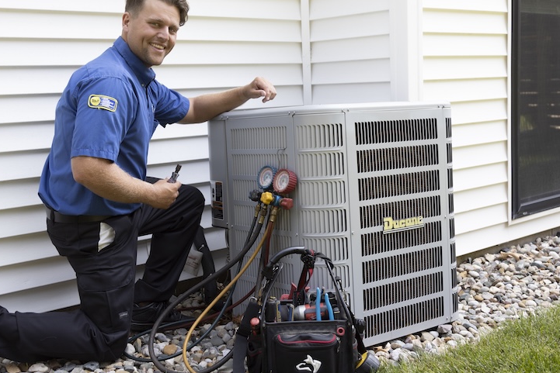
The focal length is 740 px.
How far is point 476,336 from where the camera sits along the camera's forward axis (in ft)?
11.1

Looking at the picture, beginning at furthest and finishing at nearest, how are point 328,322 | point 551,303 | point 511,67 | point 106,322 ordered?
point 511,67 > point 551,303 > point 106,322 > point 328,322

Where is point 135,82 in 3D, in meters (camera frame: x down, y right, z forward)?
(-0.43, -0.60, 3.03)

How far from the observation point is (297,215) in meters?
3.08

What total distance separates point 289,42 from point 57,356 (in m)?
2.23

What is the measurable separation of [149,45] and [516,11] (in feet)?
8.72

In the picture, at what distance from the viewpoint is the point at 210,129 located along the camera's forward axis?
358 cm

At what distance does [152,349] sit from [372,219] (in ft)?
3.43

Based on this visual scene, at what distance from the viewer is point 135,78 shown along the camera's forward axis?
10.1ft

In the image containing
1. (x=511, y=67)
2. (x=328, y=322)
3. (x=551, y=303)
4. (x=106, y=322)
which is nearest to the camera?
(x=328, y=322)

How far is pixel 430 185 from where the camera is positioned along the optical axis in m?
3.32

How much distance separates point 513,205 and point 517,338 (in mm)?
2037

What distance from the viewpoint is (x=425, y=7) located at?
405cm

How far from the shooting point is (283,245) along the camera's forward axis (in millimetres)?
3177

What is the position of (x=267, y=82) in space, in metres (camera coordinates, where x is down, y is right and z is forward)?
(-0.49, -0.06, 3.46)

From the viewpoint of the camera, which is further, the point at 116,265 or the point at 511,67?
the point at 511,67

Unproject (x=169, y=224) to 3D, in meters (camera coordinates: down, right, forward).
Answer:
(0.18, -0.52, 3.46)

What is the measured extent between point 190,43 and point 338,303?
180 cm

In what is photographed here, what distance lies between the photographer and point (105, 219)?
300cm

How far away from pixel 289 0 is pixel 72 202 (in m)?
1.96

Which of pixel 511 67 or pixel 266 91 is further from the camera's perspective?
pixel 511 67

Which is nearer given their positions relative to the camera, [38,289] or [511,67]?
[38,289]

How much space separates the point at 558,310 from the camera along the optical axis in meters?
3.40
